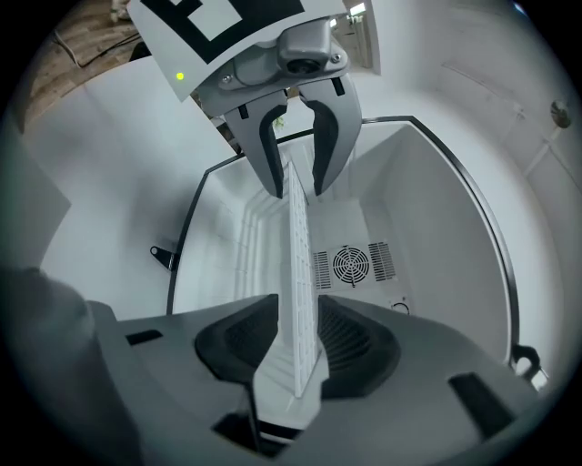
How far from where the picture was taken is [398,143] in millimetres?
202

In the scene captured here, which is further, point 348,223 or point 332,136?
point 348,223

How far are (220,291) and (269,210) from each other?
0.254m

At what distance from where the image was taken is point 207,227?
259mm

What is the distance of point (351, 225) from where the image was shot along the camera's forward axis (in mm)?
348

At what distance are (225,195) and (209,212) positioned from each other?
0.066m

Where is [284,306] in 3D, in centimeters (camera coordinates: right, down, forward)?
(-2.5, 18.9, 31.7)

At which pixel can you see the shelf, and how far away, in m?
(300, 265), 0.208 m

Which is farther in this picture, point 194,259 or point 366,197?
point 366,197

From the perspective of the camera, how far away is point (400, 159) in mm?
221

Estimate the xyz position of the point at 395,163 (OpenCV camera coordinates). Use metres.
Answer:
(0.217, -0.144, 0.240)

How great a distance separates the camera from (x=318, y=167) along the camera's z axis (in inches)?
4.54

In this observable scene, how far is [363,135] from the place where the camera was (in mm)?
203

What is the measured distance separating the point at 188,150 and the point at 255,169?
13.62 inches

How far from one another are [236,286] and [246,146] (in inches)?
12.06

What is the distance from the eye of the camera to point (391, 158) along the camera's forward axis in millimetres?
238

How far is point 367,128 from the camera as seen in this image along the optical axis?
19.2 centimetres

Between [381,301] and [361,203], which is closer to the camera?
[381,301]
